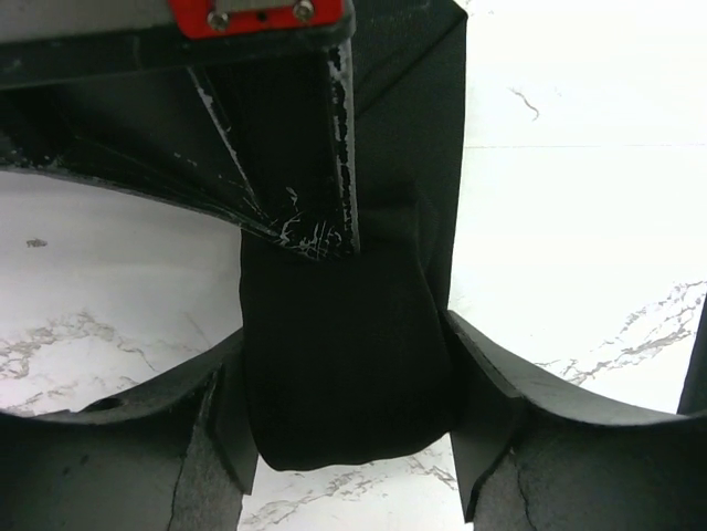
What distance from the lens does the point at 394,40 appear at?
0.127 meters

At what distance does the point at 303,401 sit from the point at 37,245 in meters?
0.102

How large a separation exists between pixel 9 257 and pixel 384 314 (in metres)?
0.123

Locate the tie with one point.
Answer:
(341, 355)

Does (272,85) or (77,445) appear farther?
(272,85)

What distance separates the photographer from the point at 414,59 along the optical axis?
5.11 inches

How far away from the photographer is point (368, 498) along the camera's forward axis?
18.0cm

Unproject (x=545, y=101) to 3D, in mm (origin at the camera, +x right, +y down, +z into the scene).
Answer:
(59, -53, 138)

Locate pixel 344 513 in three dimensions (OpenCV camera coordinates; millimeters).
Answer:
(-7, 104, 182)

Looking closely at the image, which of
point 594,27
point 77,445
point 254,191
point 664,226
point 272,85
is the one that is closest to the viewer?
point 77,445

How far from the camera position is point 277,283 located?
0.406 ft

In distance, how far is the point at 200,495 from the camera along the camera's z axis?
0.079 metres

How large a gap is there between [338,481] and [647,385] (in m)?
0.132

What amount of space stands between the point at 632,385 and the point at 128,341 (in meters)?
0.194

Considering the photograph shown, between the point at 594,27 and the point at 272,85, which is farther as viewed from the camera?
the point at 594,27

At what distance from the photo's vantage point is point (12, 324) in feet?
0.479

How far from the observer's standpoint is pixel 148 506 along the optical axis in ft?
0.210

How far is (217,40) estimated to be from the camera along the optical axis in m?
0.053
